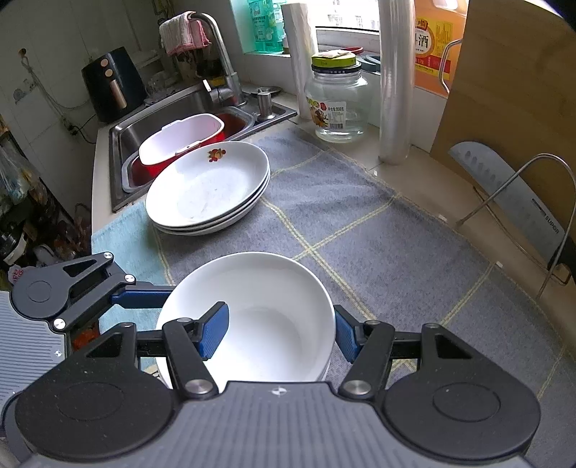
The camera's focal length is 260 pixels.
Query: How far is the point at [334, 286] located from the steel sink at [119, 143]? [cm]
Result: roughly 82.1 cm
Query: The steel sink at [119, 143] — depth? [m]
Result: roughly 0.711 m
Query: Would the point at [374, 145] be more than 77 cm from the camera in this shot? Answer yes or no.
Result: no
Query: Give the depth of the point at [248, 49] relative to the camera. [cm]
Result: roughly 64.9 cm
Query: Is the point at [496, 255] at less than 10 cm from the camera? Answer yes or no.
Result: no
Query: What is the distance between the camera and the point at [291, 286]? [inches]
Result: roughly 6.2 in
